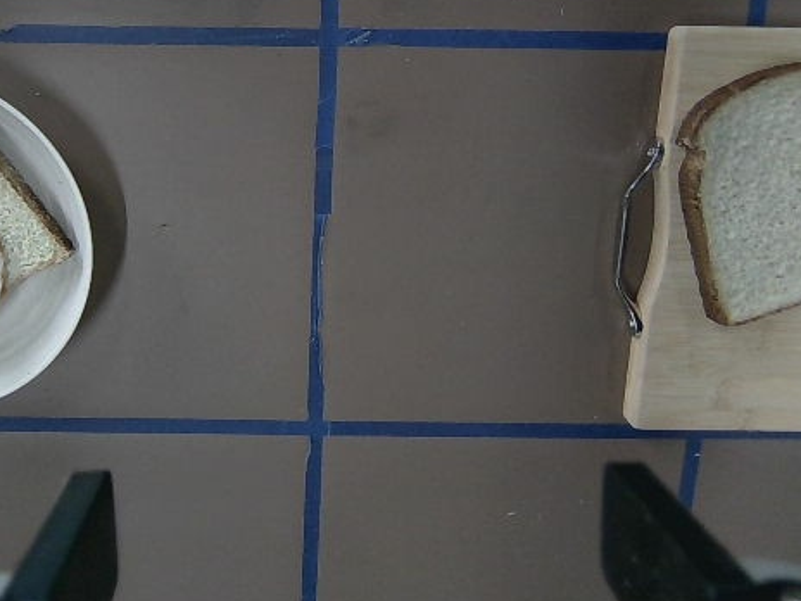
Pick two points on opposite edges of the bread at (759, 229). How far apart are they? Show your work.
Actual size ≈ 13.8 cm
Edges: (759, 71), (759, 316)
Apparent size = 316 - 71 = 245 px
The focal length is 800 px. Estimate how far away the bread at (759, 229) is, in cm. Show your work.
Depth = focal length × actual size / apparent size = 800 × 13.8 / 245 = 45.1 cm
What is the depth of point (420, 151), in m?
0.458
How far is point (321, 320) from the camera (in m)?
0.481
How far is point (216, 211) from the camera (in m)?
0.467
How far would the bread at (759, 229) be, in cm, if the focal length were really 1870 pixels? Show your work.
Depth = focal length × actual size / apparent size = 1870 × 13.8 / 245 = 105.3 cm
